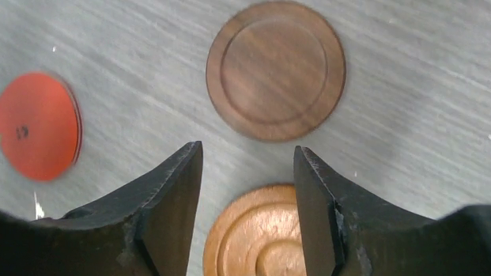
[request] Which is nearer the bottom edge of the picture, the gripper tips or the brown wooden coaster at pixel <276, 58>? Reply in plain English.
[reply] The gripper tips are closer to the bottom edge than the brown wooden coaster at pixel <276, 58>.
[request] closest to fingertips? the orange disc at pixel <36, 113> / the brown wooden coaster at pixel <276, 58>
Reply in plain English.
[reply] closer: the brown wooden coaster
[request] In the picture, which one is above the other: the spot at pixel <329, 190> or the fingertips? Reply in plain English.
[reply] In the picture, the fingertips are above the spot at pixel <329, 190>.
